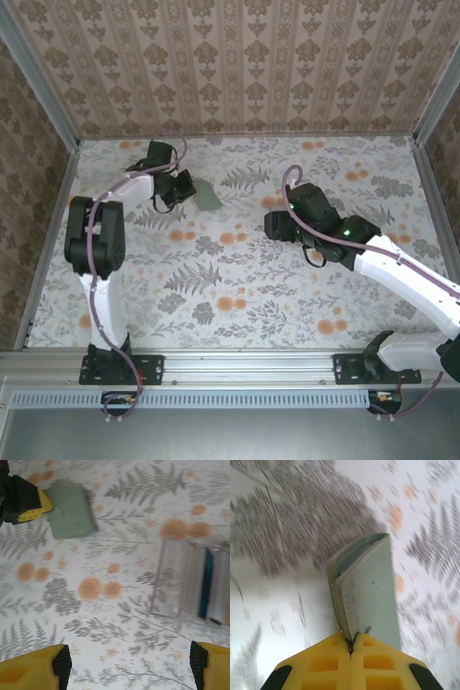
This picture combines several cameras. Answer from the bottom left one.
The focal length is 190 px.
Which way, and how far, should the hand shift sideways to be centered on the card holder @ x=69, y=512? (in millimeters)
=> The left/right gap between the gripper fingers and the card holder @ x=69, y=512 measures 104mm to the left.
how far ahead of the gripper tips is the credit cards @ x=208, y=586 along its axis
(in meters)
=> The along-axis distance from the fingertips to the credit cards @ x=208, y=586 works out to 0.130m.
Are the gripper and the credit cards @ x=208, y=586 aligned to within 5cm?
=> nope
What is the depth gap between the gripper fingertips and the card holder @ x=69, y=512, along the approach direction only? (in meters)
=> The remaining forward travel before the fingers are even with the card holder @ x=69, y=512 is 0.298m.
